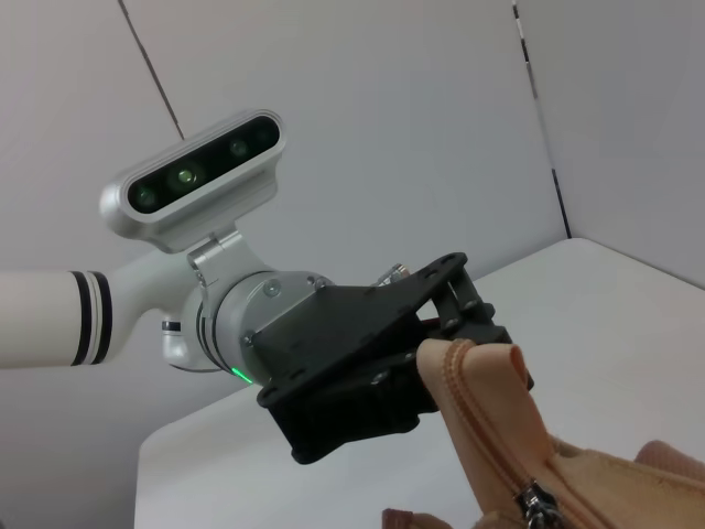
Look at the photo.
Can you see whether the point at x=587, y=84 or the point at x=488, y=213 is farther from the camera? The point at x=488, y=213.
In this photo, does the point at x=271, y=60 lie less than 41cm from the point the shot was taken from? Return a boolean. False
Measure the point at x=336, y=35 to the point at x=52, y=393, straight line. About 52.7cm.
Which one is less deep in the scene, the point at x=68, y=380 or the point at x=83, y=32? The point at x=83, y=32.
depth of the point at x=52, y=393 About 78.6cm.
Let me know the depth of the point at x=336, y=35. About 74.9cm.
